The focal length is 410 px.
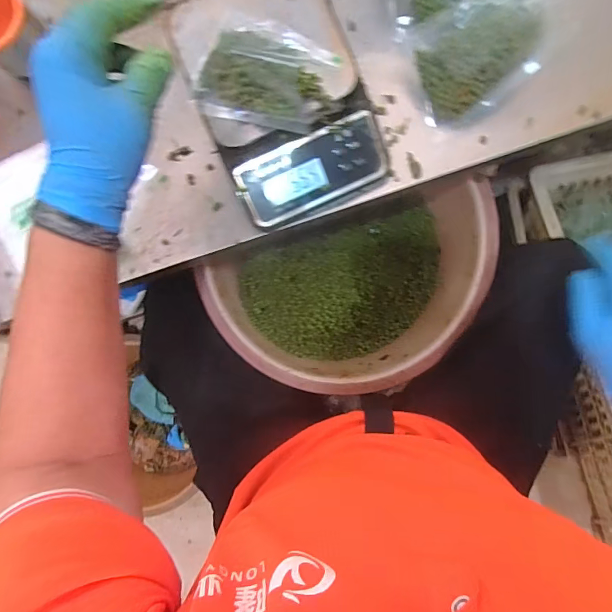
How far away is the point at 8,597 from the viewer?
19.5cm

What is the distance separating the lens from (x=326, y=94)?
1.283 ft

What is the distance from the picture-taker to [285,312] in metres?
0.568

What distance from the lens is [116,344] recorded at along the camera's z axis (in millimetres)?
325

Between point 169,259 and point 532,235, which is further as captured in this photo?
point 532,235

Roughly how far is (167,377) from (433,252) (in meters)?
0.424

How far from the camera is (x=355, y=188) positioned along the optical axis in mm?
432

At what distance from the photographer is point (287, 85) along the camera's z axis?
14.68 inches

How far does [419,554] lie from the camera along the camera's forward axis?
208mm

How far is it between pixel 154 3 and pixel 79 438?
30.5 cm

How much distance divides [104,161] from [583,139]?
2.201 ft

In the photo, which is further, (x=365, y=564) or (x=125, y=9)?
(x=125, y=9)

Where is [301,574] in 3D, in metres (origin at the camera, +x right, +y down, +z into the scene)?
(-0.002, 0.130, 0.183)

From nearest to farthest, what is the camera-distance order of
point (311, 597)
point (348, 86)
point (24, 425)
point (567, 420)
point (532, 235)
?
point (311, 597)
point (24, 425)
point (348, 86)
point (567, 420)
point (532, 235)

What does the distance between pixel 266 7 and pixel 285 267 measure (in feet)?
0.884

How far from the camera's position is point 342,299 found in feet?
1.808

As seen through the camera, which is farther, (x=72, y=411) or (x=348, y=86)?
(x=348, y=86)

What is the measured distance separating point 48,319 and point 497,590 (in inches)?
12.27

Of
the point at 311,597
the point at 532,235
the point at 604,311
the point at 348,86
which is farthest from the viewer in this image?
the point at 532,235

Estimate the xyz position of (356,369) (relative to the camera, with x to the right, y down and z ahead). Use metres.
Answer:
(0.070, 0.088, 0.543)

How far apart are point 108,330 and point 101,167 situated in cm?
11.0

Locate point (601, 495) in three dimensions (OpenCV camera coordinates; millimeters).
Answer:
(397, 254, 491)

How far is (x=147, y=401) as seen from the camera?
0.877 meters
